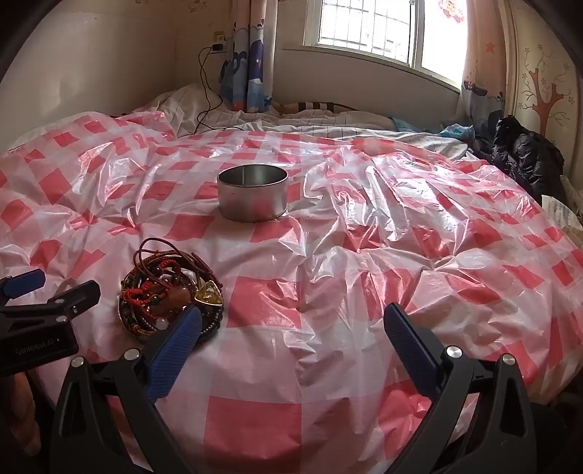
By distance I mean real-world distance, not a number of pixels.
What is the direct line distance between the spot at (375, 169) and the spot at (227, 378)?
46.9 cm

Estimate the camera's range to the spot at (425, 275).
19.6 cm

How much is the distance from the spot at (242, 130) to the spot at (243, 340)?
77.4 cm

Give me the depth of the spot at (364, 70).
89.4 cm

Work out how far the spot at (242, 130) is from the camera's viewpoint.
72.8 cm

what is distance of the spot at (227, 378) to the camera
11.5 cm

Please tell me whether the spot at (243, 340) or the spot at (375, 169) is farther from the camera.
the spot at (375, 169)

